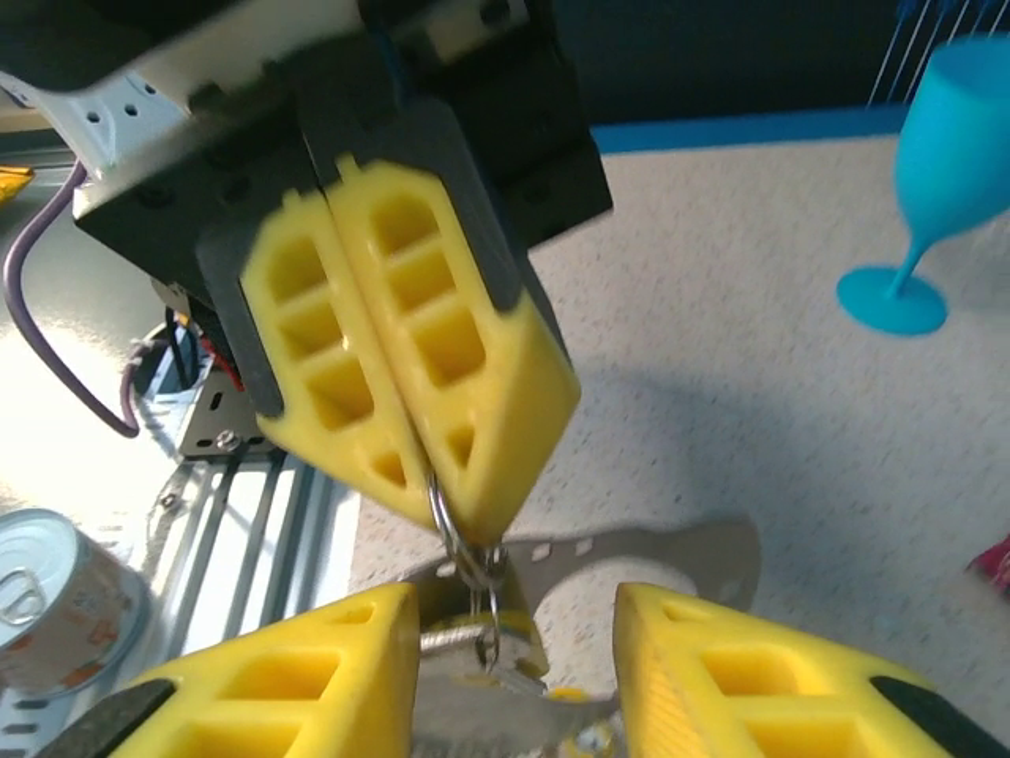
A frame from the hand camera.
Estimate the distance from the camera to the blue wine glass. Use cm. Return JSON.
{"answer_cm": 34}
